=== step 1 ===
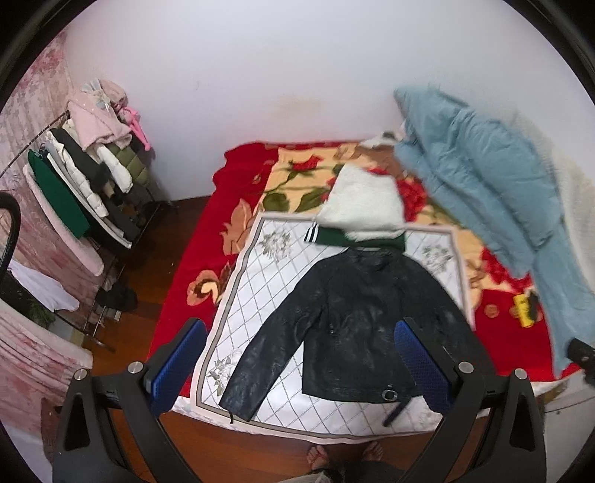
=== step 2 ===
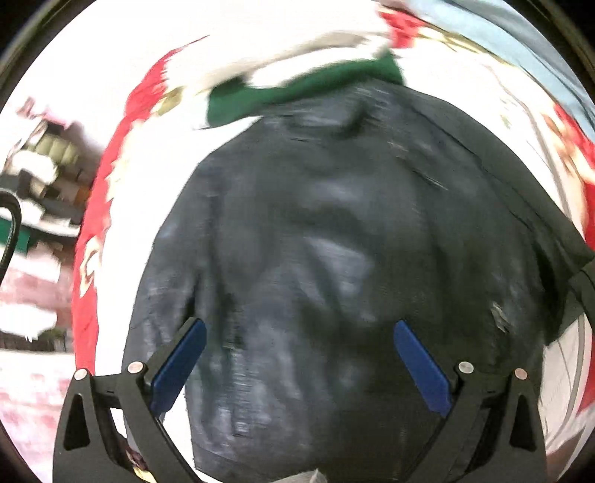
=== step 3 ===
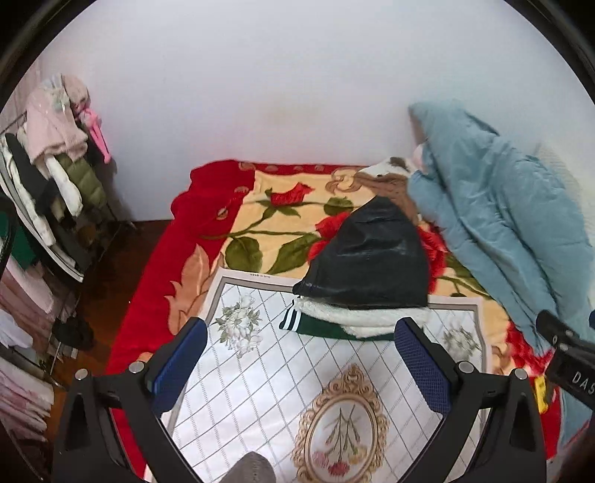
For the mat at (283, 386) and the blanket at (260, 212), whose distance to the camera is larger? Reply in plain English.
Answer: That would be the blanket.
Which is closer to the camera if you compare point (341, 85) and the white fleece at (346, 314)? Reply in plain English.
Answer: the white fleece at (346, 314)
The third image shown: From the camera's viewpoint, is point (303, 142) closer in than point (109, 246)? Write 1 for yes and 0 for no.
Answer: 1
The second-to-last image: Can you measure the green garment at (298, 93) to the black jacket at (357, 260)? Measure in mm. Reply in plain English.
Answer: 237 mm
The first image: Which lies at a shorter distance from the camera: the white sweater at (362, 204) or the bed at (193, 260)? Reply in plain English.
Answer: The white sweater.
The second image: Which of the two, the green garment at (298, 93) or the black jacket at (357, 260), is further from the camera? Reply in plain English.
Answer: The green garment is further.
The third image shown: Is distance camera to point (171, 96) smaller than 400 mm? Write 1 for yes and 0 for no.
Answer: 0
